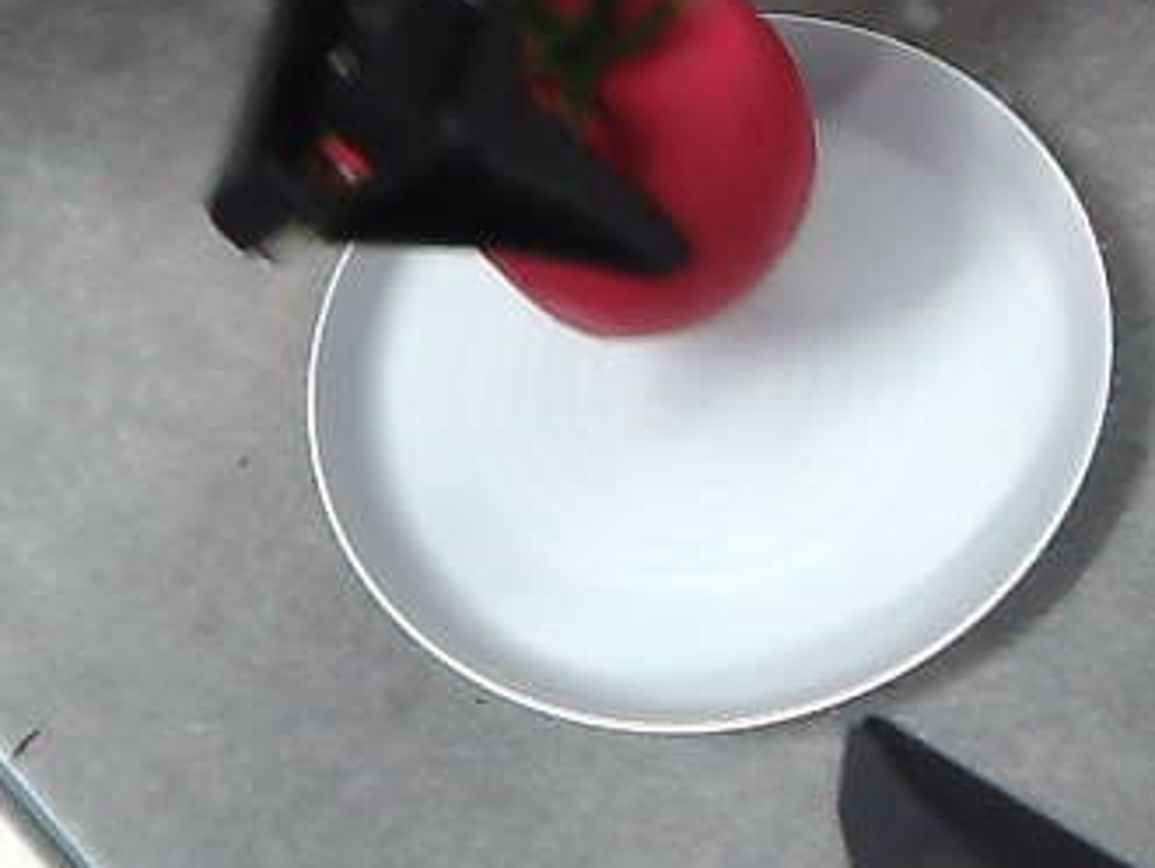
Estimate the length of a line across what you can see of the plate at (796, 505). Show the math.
Real size: about 18.3 cm
Edge pixels: (374, 604), (1085, 211)
Size in the image = sqrt((1085 - 374)^2 + (604 - 211)^2) = 812 px
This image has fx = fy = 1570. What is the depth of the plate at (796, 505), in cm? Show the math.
Depth = focal length * real size / size in the image = 1570 * 18.3 / 812 = 35.4 cm
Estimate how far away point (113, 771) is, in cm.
39.7
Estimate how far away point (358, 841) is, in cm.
36.8
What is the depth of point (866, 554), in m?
0.35
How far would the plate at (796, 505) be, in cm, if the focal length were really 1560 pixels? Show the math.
Depth = focal length * real size / size in the image = 1560 * 18.3 / 812 = 35.2 cm
